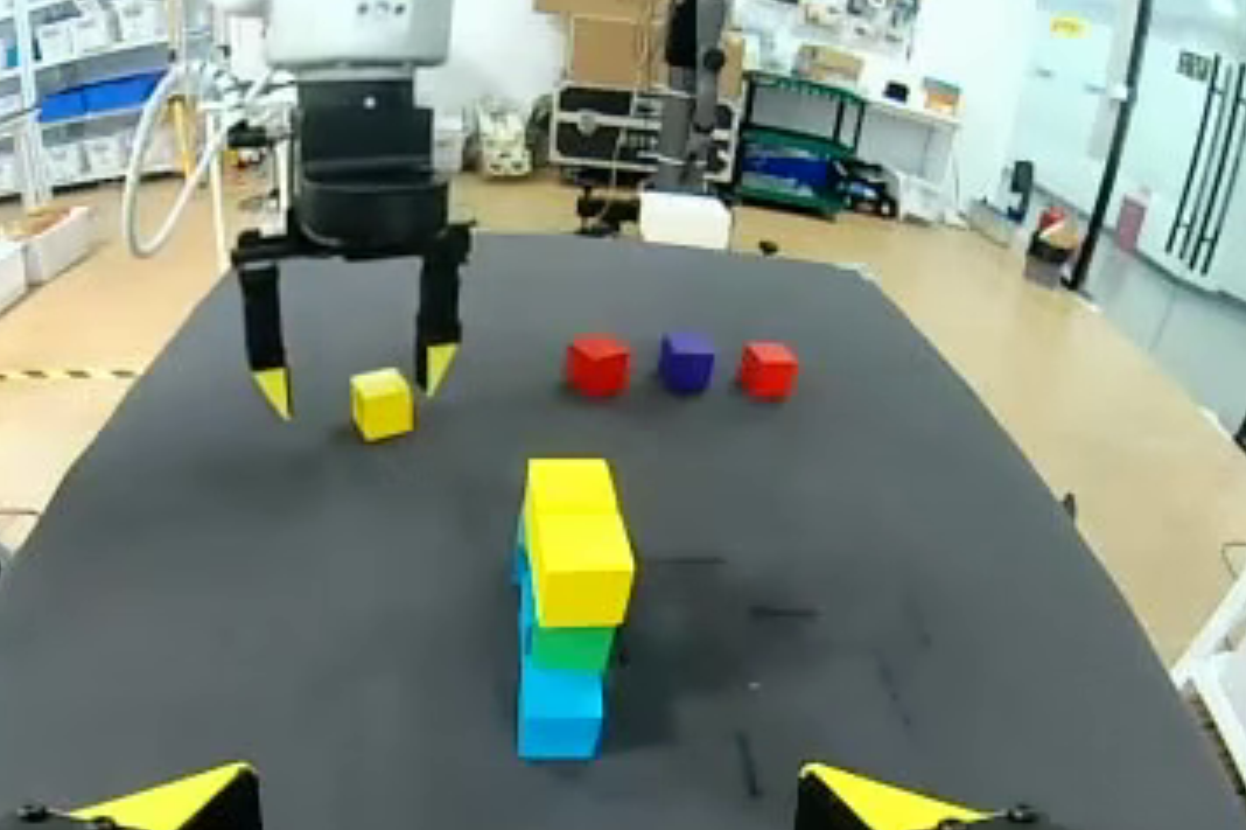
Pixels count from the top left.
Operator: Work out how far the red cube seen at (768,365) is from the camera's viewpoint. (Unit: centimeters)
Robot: 50.9
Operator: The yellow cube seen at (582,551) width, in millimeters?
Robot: 32
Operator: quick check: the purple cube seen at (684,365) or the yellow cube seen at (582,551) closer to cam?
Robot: yellow cube
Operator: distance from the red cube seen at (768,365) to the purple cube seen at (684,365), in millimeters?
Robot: 62
